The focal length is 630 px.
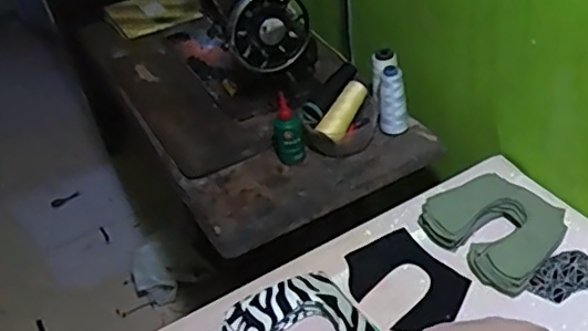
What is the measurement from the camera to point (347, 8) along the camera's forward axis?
44.93 inches

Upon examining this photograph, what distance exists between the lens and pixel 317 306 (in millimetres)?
752

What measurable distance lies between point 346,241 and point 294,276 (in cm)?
9.2

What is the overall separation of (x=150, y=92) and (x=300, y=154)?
1.438 feet

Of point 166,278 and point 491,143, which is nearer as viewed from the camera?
point 491,143

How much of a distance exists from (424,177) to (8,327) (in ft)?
4.40

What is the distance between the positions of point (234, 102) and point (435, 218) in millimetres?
429

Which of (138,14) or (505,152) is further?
(138,14)

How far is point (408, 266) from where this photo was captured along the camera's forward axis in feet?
2.58

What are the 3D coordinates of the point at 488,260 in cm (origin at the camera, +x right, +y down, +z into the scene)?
(23.7, 11.6, 74.8)

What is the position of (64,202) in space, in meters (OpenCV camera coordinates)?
(-0.744, 0.120, 2.201)

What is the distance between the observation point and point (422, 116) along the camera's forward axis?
1.03 metres

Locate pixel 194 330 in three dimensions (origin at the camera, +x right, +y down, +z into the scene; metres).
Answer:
(-0.113, 0.191, 0.756)

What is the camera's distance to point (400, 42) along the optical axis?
105.2cm

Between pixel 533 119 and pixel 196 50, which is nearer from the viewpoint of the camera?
pixel 533 119

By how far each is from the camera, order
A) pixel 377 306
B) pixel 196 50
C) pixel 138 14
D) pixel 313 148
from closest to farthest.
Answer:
pixel 377 306, pixel 313 148, pixel 196 50, pixel 138 14

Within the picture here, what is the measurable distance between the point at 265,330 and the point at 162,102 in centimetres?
70.5

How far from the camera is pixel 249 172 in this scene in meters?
0.99

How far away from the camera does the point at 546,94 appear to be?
2.629 feet

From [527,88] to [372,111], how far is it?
0.27 metres

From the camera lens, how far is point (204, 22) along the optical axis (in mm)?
1326

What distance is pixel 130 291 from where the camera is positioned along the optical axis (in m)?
1.78

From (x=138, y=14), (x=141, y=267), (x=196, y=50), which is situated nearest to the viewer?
(x=196, y=50)
